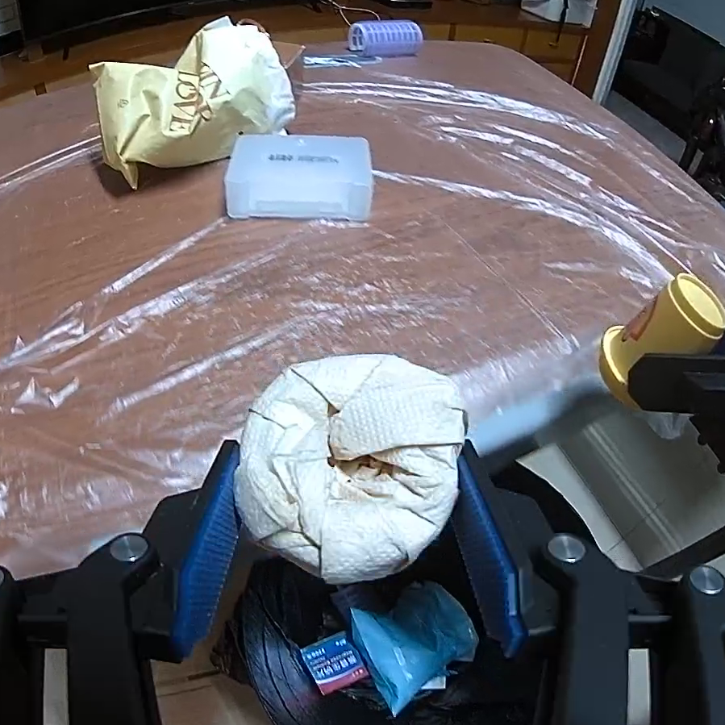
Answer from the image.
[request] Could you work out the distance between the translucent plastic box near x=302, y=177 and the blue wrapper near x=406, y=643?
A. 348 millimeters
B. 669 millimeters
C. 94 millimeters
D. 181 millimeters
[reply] A
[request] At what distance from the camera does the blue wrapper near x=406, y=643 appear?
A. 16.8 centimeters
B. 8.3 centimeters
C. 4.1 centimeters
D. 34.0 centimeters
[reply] D
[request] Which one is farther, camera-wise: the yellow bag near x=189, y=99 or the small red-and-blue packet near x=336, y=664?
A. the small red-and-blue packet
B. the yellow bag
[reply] A
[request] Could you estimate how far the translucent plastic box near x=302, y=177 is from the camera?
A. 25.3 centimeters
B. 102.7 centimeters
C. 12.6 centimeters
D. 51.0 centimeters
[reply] A
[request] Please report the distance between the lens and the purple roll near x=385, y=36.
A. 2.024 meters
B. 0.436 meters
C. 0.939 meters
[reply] B
